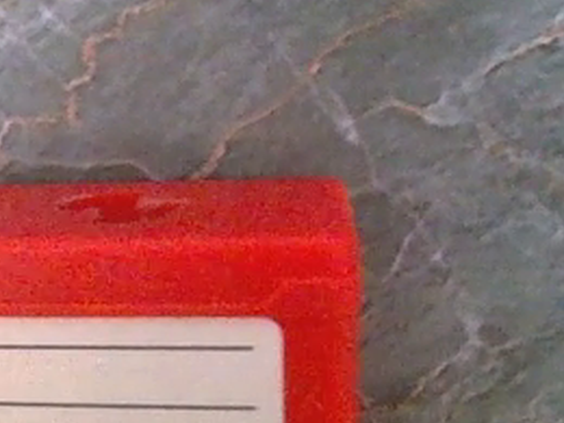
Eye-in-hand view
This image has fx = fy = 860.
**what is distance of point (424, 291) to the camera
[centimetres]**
8.3cm.

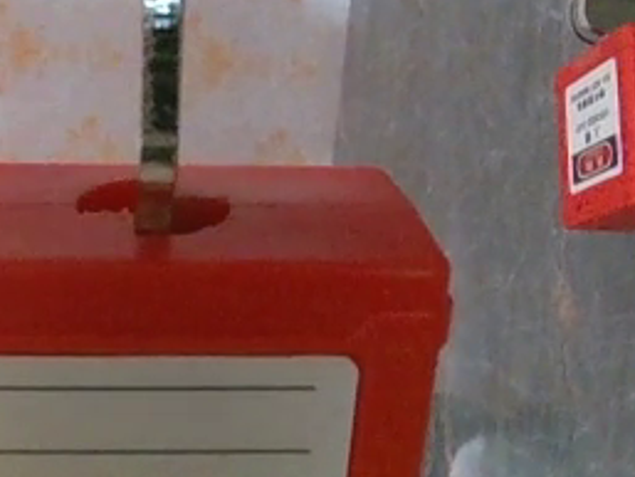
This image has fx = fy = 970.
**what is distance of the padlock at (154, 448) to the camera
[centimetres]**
6.4cm.

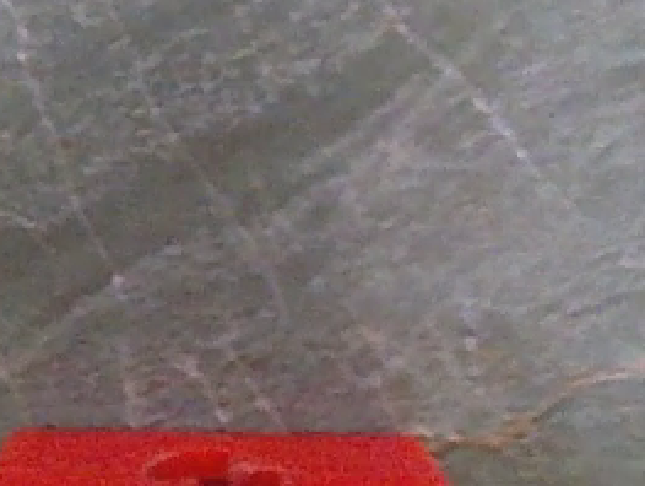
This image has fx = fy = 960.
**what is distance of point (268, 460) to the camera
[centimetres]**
8.2cm.

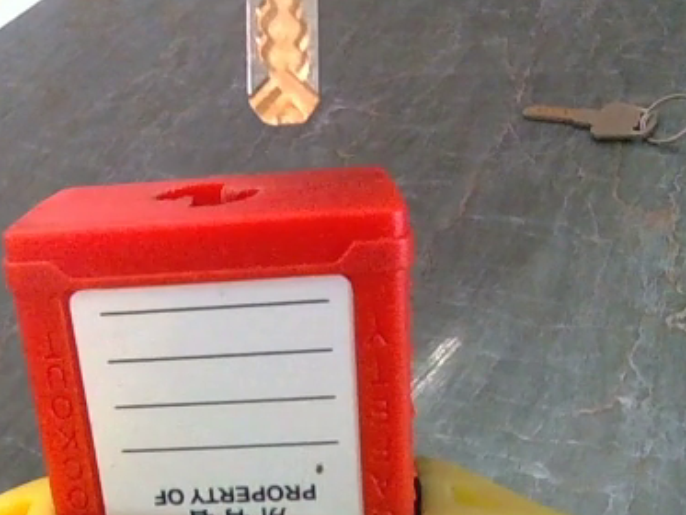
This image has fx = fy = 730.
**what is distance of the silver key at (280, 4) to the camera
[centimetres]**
7.3cm.

